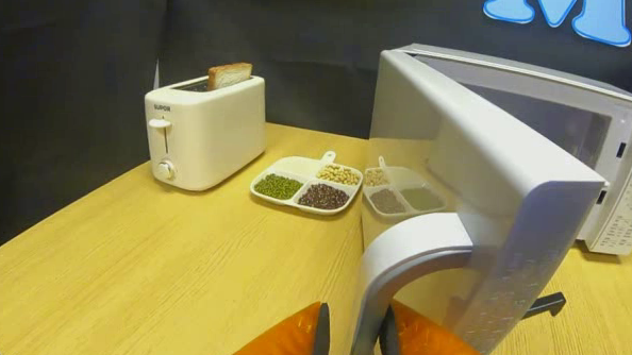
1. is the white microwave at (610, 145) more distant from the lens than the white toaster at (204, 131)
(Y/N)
N
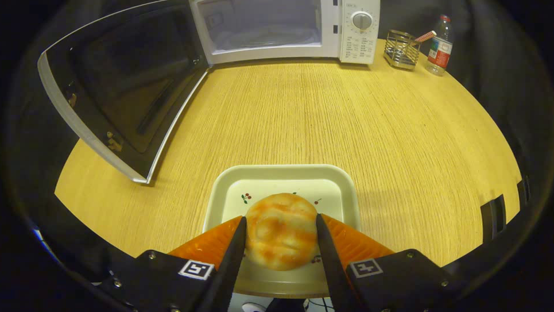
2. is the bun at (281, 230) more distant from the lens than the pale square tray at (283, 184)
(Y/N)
N
